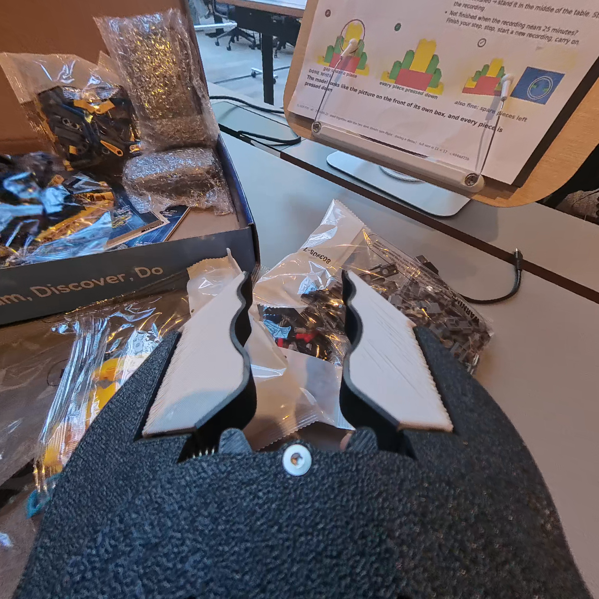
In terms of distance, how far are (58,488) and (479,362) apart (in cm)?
26.6

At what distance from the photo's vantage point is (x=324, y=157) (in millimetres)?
434

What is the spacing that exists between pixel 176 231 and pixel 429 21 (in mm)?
343

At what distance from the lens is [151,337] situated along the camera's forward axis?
7.48 inches

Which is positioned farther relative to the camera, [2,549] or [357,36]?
[357,36]

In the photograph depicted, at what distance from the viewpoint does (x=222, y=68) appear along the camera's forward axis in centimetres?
322.7

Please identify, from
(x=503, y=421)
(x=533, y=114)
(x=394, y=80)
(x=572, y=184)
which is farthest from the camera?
(x=572, y=184)

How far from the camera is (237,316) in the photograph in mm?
99

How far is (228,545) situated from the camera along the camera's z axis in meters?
0.04

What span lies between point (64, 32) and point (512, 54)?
476mm

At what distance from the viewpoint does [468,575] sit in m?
0.04

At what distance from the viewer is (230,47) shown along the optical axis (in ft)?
12.82

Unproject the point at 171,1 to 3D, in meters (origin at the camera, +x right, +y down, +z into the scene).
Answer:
(-0.156, -0.363, 0.307)

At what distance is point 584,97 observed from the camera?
0.22 meters

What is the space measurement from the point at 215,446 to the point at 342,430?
0.447 feet

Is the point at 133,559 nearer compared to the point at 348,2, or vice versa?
the point at 133,559

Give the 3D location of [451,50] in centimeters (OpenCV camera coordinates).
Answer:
(15.3, -25.0, 25.2)
